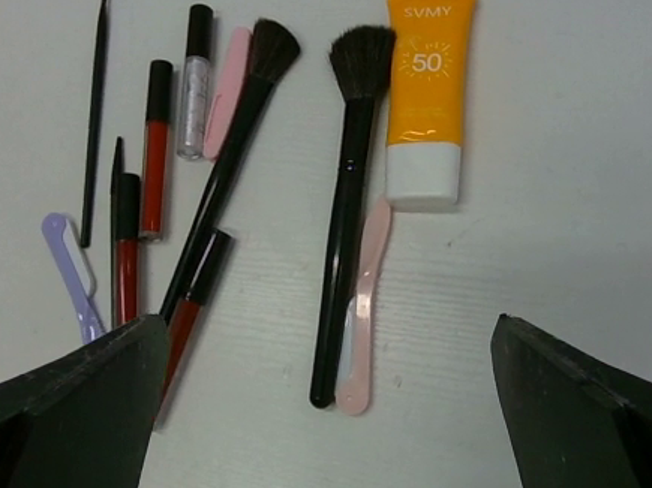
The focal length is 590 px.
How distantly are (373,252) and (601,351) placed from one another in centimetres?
10.7

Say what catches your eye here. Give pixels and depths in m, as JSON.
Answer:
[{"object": "thin black pencil", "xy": [93, 114], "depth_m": 0.340}, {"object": "pink stick", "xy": [363, 324], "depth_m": 0.272}, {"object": "lilac stick", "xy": [69, 271], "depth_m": 0.318}, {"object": "black brush", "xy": [234, 159], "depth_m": 0.306}, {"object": "orange-white tube", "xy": [426, 99], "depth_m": 0.276}]

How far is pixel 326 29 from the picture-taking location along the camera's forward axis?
31.9 centimetres

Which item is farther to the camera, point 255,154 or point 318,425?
point 255,154

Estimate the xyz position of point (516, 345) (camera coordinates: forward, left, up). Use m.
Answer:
(0.128, -0.041, -0.022)

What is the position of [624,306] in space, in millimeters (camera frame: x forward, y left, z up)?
(249, -127, -26)

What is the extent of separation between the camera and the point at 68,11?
0.37m

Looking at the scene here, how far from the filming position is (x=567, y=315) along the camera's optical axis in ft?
0.83

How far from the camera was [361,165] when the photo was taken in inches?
11.28

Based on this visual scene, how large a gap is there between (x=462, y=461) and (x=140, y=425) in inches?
6.48

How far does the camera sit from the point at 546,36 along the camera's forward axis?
0.942ft

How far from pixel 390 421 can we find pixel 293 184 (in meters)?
0.12

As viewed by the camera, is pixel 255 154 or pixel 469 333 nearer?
pixel 469 333

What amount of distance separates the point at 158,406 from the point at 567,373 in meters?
0.09

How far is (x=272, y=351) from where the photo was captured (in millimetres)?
283

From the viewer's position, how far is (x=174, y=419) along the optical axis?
0.29 metres

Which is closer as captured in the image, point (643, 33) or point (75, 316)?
point (643, 33)

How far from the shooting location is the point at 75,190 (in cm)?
33.4
